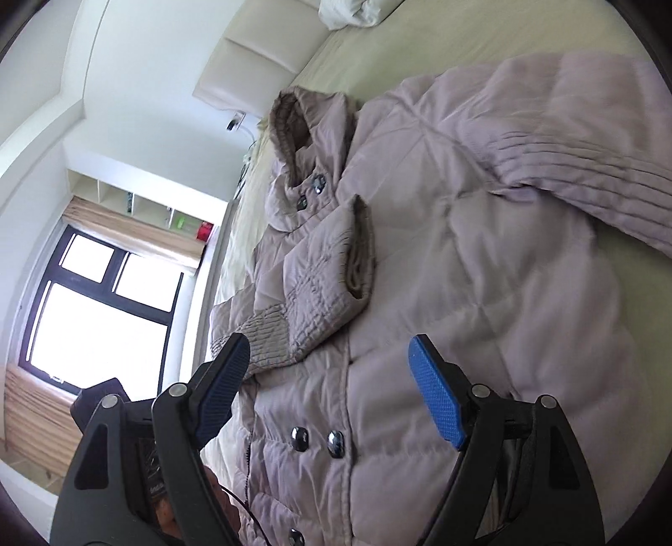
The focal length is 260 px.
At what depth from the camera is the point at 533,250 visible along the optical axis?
0.105 meters

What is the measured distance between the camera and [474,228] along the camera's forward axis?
13.9 cm

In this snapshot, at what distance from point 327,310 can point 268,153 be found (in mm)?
920

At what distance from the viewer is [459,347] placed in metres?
0.129

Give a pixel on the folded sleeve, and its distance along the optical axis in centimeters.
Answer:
[324,269], 24.4 centimeters

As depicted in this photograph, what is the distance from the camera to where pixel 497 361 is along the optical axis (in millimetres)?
109

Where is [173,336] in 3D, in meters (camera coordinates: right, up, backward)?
(-1.454, -0.596, -2.093)

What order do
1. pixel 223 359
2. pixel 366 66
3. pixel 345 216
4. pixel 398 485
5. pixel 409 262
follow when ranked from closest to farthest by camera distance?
pixel 223 359
pixel 398 485
pixel 409 262
pixel 345 216
pixel 366 66

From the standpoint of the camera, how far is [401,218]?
0.675 feet

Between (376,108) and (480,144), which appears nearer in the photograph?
(480,144)

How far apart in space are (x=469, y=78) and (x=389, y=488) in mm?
337

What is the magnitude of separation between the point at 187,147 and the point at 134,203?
79.3cm

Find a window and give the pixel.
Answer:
(97, 311)

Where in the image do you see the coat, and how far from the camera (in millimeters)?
(462, 261), 142 millimeters

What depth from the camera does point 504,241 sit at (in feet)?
0.391

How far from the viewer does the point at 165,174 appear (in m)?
1.709

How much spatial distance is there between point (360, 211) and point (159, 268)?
9.001 ft

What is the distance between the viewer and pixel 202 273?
2.025 m

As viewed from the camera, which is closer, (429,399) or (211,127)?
(429,399)

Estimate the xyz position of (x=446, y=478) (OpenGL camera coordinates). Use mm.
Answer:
(65, -113, -100)
